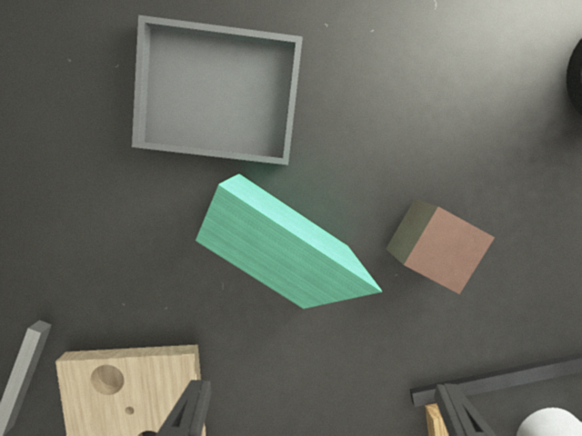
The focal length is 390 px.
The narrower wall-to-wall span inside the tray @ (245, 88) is 3.5 inches.
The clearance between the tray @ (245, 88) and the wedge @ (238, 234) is 0.5 inches.
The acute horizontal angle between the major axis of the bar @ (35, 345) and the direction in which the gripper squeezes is 67 deg.
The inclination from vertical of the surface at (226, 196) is 32 deg.
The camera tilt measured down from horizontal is 81 deg.
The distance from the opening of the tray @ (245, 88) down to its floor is 0.6 inches.
